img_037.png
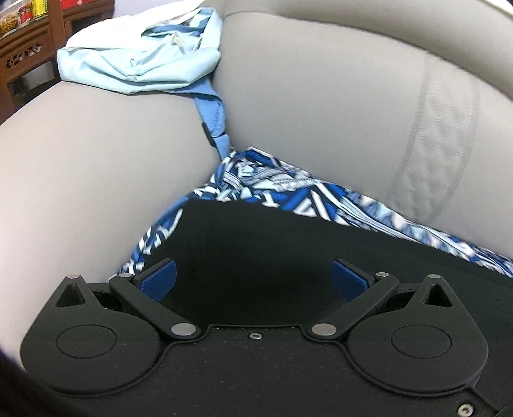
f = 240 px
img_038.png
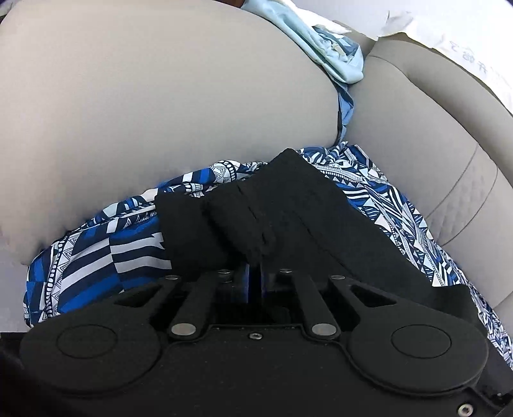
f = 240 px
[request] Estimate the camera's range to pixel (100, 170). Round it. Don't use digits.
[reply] Fifteen centimetres.
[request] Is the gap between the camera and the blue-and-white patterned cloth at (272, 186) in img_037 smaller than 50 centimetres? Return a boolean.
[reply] True
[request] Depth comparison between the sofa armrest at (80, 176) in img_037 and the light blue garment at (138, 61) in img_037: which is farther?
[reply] The light blue garment.
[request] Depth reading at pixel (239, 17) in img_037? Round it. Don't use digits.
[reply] Thirty-one centimetres.
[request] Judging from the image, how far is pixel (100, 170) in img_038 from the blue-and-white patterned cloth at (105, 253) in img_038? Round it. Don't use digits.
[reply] Six centimetres.
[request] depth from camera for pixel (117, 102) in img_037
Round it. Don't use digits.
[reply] Twenty-seven centimetres.
